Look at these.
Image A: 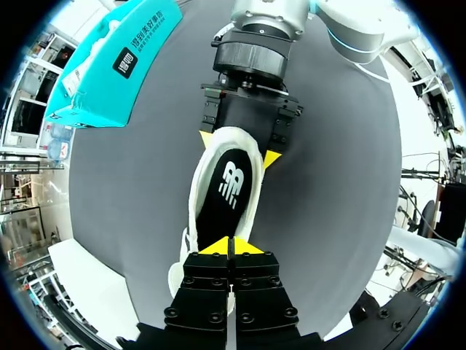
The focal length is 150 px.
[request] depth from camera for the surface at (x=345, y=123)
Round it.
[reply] About 23 centimetres
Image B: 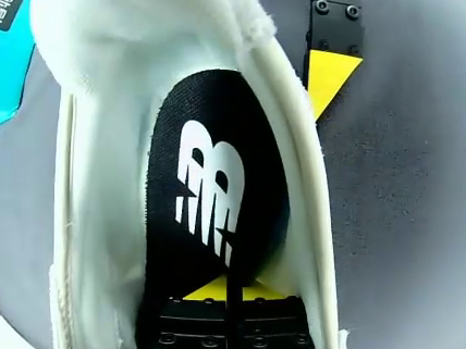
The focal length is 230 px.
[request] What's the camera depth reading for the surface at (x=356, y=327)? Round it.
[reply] About 12 centimetres
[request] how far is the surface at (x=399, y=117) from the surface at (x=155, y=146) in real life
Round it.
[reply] About 14 centimetres
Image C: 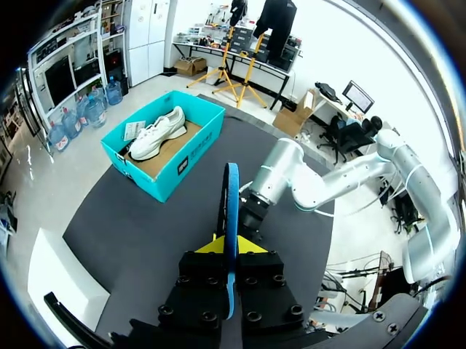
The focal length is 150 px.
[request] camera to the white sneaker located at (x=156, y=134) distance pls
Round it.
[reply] About 52 centimetres
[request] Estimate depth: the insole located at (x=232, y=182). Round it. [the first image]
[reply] About 21 centimetres
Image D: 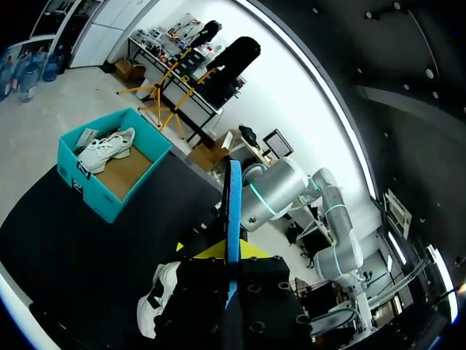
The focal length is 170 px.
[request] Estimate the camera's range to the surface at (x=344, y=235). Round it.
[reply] About 46 centimetres
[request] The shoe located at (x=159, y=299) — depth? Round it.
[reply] About 33 centimetres
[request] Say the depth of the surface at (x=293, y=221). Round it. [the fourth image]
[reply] About 420 centimetres
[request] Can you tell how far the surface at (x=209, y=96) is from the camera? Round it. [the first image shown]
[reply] About 19 centimetres
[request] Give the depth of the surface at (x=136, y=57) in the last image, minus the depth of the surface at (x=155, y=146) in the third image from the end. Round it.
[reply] 230 centimetres
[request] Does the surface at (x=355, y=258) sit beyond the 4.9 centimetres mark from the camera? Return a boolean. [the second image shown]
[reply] True
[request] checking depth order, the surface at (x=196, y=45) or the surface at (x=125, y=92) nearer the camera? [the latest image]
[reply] The surface at (x=196, y=45)
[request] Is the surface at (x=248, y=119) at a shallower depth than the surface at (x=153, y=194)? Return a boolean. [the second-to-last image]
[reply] False
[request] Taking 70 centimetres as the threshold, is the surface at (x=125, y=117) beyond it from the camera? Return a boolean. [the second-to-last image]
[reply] True
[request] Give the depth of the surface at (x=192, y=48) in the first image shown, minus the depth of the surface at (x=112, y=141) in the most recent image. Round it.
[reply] -25 centimetres
